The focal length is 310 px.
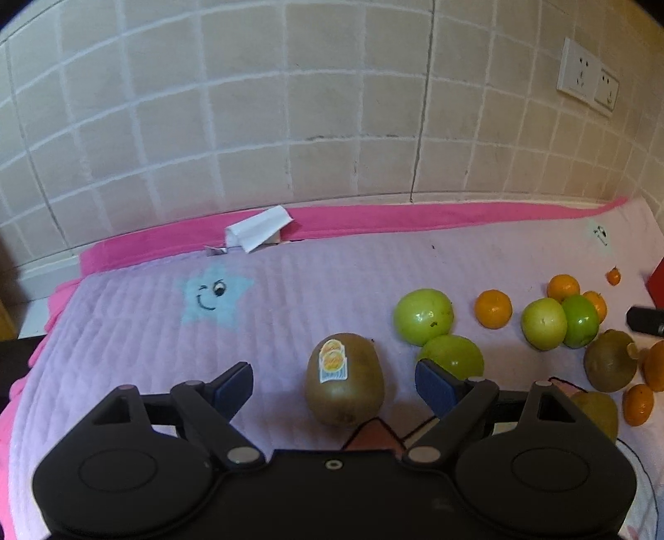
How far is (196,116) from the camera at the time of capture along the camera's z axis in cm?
24.3

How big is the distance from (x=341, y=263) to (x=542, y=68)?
368 mm

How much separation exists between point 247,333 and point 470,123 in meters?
0.333

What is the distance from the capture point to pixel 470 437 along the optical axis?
2.65 inches

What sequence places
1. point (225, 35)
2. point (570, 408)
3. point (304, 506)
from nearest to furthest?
1. point (304, 506)
2. point (570, 408)
3. point (225, 35)

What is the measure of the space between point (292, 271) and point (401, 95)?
21.5 cm

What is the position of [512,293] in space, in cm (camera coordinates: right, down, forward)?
(18.9, 0.5, 28.6)

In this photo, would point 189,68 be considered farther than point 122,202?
No

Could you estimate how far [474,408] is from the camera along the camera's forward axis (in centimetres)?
7.6

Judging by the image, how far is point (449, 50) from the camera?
23.4 centimetres

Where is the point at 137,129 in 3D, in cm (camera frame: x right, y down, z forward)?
(-19.4, -15.8, 23.1)

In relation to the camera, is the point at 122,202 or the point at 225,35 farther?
the point at 122,202

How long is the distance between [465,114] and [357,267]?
8.82 inches

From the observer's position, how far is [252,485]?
5.0 centimetres

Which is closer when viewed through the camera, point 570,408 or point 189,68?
point 570,408

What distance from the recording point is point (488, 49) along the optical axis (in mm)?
232

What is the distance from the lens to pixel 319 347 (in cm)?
20.5

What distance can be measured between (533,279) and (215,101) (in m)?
0.386

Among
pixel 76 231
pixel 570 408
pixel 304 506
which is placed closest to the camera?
pixel 304 506

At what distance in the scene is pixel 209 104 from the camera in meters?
0.238

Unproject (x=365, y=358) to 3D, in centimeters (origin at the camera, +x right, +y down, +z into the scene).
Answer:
(2.0, 4.4, 19.0)

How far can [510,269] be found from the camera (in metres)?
0.310

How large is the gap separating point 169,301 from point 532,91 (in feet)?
1.584
